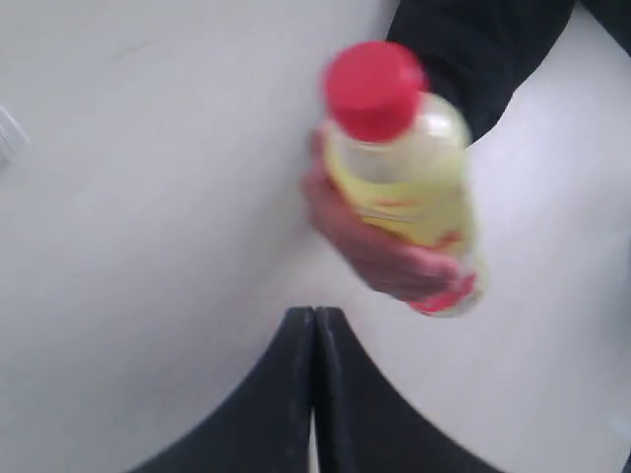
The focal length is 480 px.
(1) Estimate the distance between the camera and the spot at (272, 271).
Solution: approx. 386 mm
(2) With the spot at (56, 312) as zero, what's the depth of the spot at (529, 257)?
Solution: approx. 140 mm
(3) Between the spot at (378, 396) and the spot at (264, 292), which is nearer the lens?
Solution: the spot at (378, 396)
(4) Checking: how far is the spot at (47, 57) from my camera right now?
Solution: approx. 374 mm
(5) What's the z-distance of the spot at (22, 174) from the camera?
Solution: approx. 347 mm
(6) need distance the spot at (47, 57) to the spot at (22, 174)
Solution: approx. 96 mm
